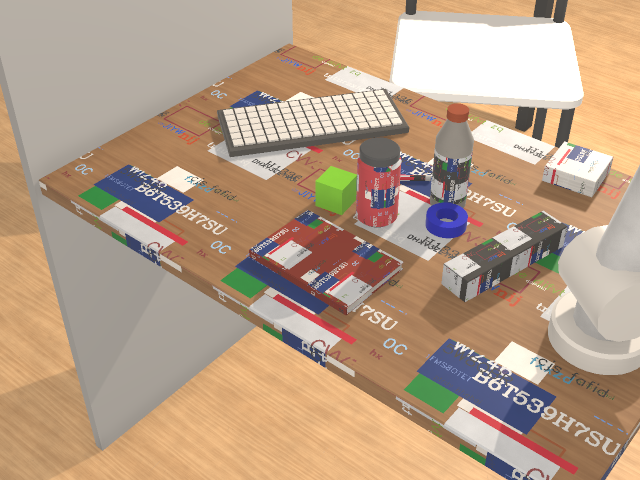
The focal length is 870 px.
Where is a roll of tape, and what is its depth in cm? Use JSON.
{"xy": [443, 226], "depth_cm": 122.8}
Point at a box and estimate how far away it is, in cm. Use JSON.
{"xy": [577, 169], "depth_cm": 131.9}
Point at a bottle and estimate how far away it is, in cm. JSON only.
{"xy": [452, 158], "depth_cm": 122.3}
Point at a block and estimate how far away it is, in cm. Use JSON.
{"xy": [335, 190], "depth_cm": 125.8}
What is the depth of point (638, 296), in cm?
96.8
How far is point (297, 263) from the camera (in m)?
1.177
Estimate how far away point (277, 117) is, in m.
1.458
